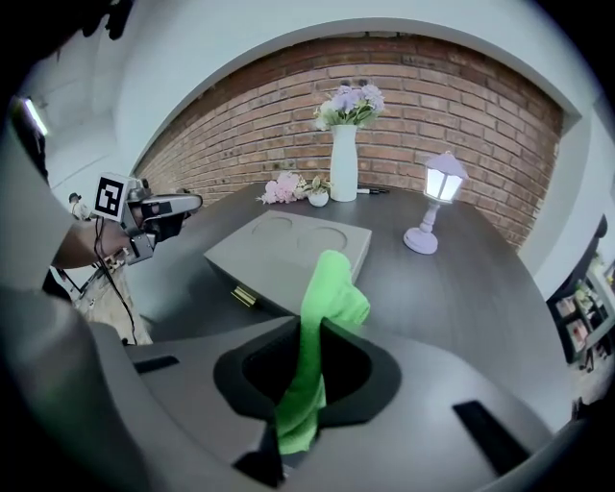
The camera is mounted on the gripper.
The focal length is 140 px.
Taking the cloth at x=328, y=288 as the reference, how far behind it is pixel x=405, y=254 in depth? 6 inches
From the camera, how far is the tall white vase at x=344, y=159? 16 inches
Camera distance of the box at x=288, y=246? 9 inches
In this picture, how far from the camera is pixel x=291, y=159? 27 inches
